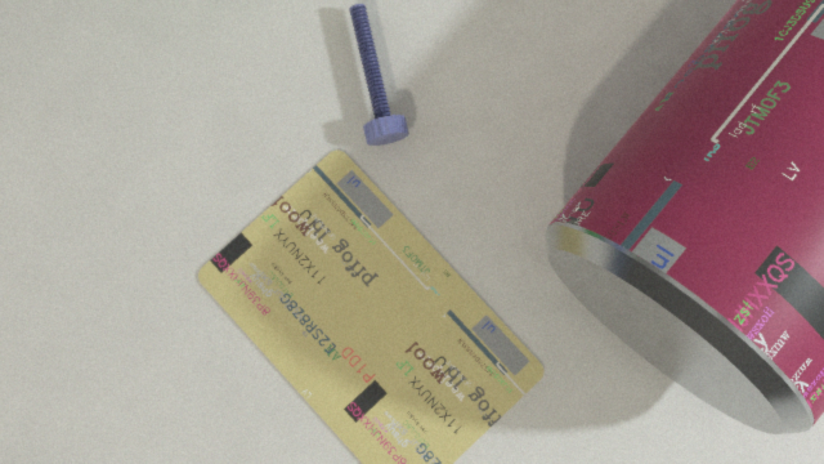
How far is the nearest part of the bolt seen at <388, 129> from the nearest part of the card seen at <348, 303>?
0.3in

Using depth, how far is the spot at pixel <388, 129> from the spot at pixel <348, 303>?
1.9in

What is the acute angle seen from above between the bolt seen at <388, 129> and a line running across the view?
77°

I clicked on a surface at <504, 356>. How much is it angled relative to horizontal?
0°

